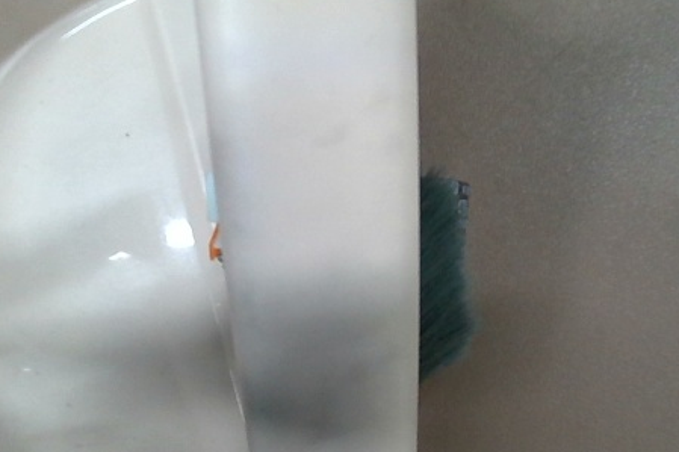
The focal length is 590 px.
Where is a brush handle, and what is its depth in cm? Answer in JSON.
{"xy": [306, 12], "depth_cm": 9.2}
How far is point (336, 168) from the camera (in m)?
0.10
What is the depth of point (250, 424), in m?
0.12
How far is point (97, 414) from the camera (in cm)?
19.0
